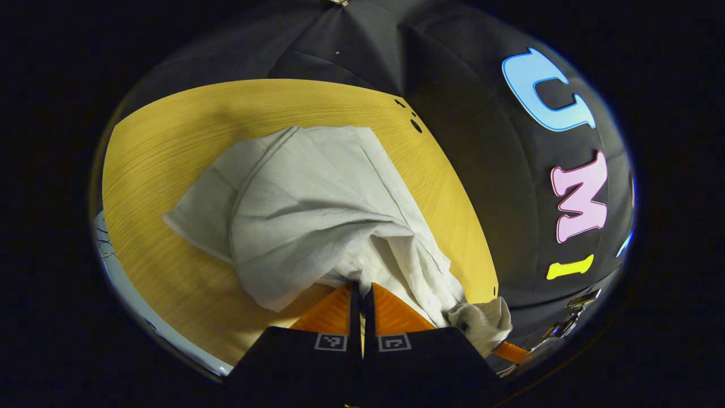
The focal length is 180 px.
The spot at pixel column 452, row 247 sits 31.6 centimeters from the camera.
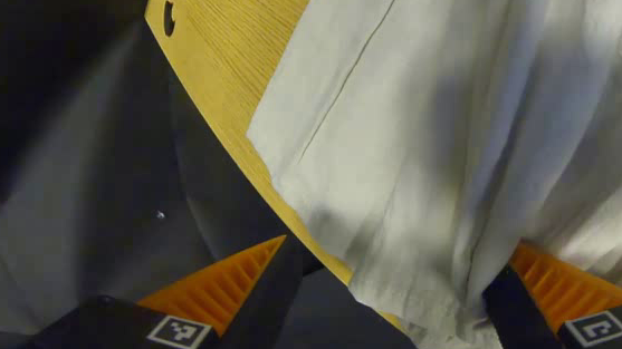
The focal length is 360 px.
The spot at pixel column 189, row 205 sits 44.1 centimeters from the camera.
